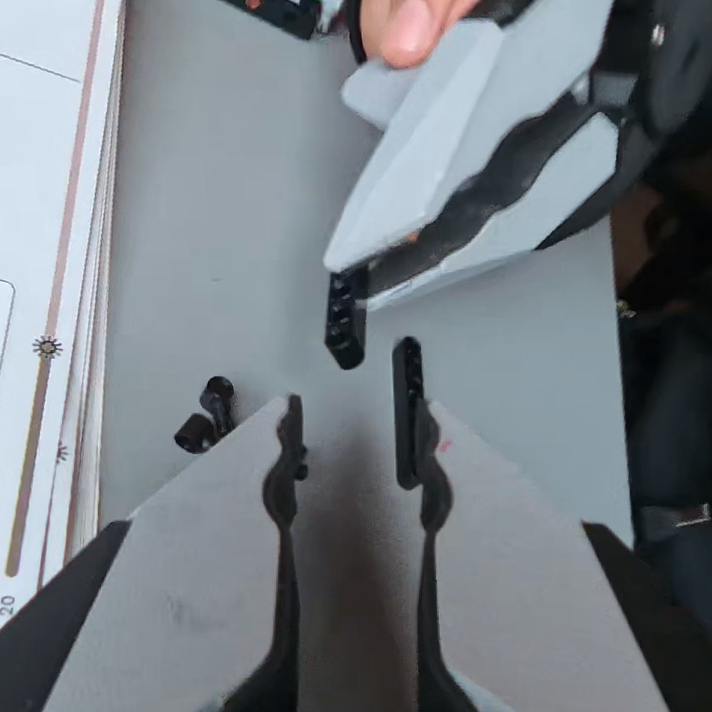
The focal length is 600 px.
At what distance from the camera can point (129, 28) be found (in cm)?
23.6

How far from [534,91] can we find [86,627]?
15.6 cm

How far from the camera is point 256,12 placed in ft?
0.908

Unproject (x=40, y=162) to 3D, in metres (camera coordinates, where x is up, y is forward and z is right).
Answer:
(0.049, 0.174, -0.085)

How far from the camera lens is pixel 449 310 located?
24.5 cm

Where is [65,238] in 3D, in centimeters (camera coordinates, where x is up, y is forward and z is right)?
(2.9, 16.8, -7.7)

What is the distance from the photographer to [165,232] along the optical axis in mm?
195

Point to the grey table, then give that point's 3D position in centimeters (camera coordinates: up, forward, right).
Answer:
(235, 176), at (5.9, 22.3, -4.2)

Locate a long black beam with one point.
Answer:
[410, 401]

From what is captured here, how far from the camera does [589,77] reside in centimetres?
20.4

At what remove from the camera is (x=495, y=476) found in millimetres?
102

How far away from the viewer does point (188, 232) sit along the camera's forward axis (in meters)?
0.199

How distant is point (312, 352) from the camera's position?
0.198 meters
